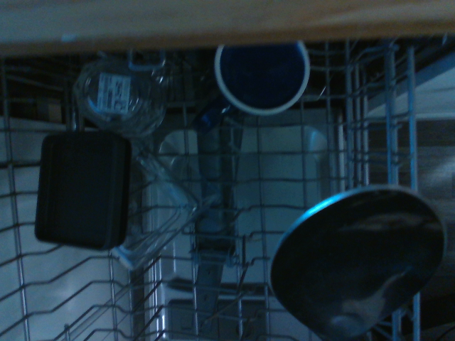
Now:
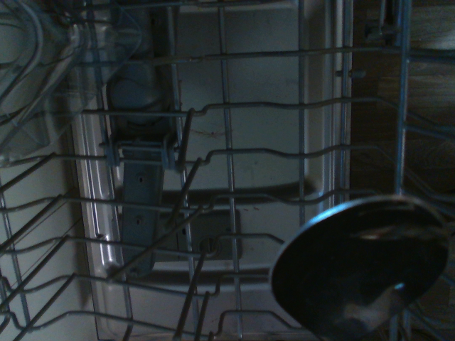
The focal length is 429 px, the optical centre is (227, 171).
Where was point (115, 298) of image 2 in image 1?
out of view
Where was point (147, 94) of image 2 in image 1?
[218, 225]
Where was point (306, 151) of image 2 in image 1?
hidden
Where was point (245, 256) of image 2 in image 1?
out of view
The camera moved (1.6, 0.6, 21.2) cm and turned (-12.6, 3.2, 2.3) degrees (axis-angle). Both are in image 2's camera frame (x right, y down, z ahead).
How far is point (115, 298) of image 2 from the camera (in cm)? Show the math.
In image 1: out of view, so can't triangulate
Estimated depth: about 76.9 cm
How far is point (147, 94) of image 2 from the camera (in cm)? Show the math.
In image 1: (218, 225)
Lens distortion: small
Corrected for the turn = (218, 225) rotated by (12.6, -3.2, -2.3) degrees = (194, 131)
Parallax in x = 194 - 147 = 47 px
Pixels from centre = 194 - 227 = -33 px
Depth = (focal length * move right - pixels from centre * move ahead) / parallax = (429 * 1.6 - (-33) * 21.2) / 47 = (686.4 - (-699.6)) / 47 = 1386 / 47 = 29.5 cm
